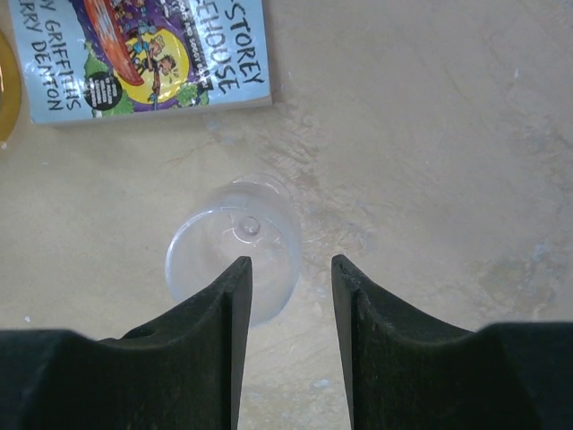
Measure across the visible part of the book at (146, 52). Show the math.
Real size ≈ 19.7 cm
Edge pixels: (21, 62), (265, 44)
Size in the image = √((265 - 21)² + (62 - 44)²) = 245 px
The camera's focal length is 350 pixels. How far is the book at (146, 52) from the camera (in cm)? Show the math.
Depth = focal length × real size / size in the image = 350 × 19.7 / 245 = 28.1 cm
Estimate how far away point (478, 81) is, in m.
0.319
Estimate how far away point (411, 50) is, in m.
0.312
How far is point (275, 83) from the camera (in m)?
0.312
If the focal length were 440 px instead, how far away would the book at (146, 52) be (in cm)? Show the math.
Depth = focal length × real size / size in the image = 440 × 19.7 / 245 = 35.4 cm
